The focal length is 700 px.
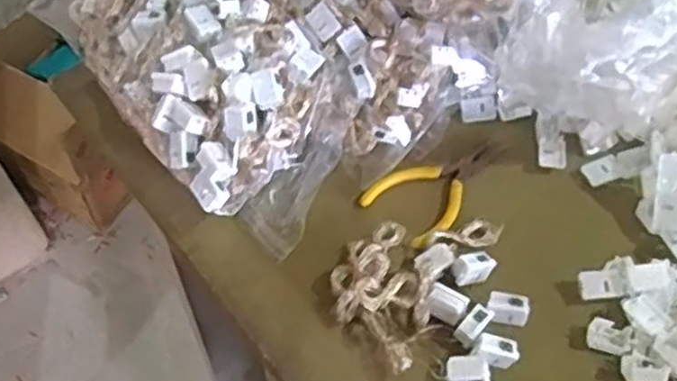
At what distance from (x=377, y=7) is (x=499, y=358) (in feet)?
0.91

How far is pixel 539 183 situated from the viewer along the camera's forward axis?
21.81 inches

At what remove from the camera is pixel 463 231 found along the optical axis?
522 millimetres

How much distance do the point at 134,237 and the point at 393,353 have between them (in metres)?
0.99

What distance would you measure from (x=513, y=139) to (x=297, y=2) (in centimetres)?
20.4

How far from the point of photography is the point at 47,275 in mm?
1278

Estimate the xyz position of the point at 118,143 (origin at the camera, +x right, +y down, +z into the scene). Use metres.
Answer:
(-0.183, -0.038, 0.570)

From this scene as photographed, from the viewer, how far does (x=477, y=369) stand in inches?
17.61

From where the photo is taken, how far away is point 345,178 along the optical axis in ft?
1.82

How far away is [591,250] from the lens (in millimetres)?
515

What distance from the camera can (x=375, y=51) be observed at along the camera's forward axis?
21.38 inches

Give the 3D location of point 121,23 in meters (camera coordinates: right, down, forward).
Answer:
(-0.171, -0.128, 0.546)

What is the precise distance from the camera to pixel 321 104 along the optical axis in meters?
0.54

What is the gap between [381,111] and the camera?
546mm

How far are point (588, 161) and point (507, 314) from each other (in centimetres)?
15.7

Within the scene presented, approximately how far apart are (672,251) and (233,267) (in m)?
0.31

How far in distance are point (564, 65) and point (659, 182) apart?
11.1cm

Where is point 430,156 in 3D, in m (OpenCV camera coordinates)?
(0.072, -0.026, 0.575)
